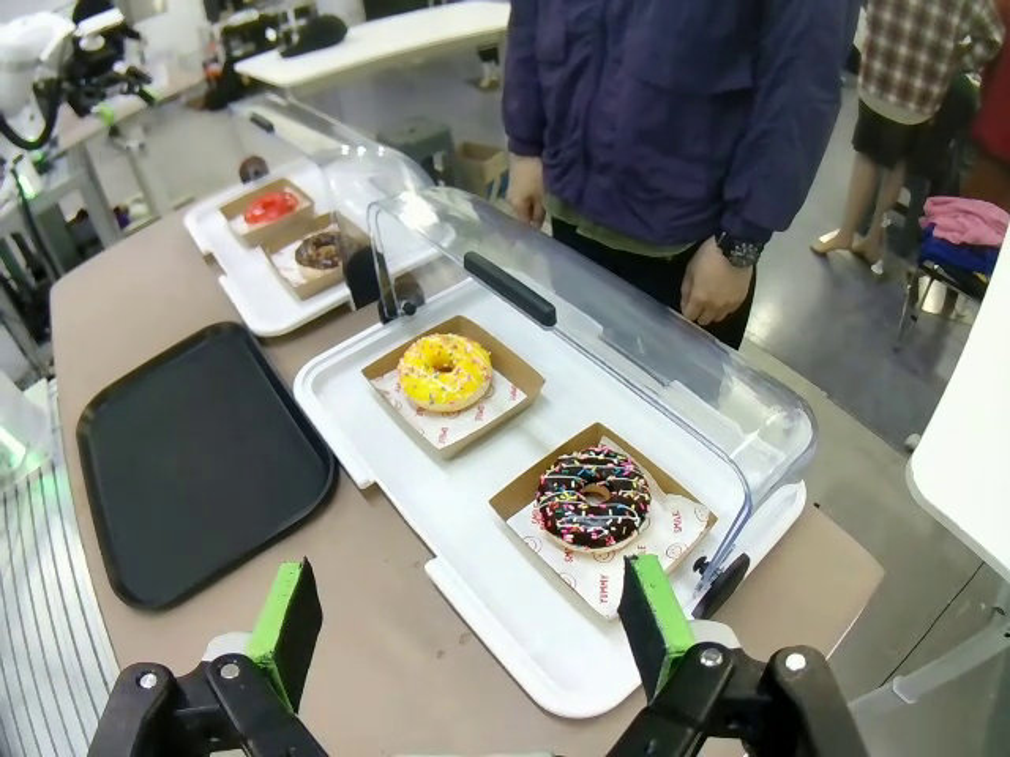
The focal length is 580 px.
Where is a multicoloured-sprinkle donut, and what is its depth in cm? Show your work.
Pixel: (602, 521)
Endpoints: (539, 516), (647, 485)
Span in pixels = sqrt((647 - 539)^2 + (516 - 485)^2) = 112 px
Physical span ≈ 9.3 cm
Distance from the camera = focal length * physical span / span in pixels = 580 * 9.3 / 112 = 48.2 cm
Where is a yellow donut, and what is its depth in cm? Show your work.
Pixel: (444, 369)
Endpoints: (398, 372), (491, 372)
Span in pixels = 491 - 398 = 93 px
Physical span ≈ 9.4 cm
Distance from the camera = focal length * physical span / span in pixels = 580 * 9.4 / 93 = 58.6 cm
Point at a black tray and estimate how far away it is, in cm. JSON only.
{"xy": [205, 464], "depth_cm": 56.6}
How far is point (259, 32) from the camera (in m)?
2.87
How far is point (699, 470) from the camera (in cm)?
49.1
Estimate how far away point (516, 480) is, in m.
0.49
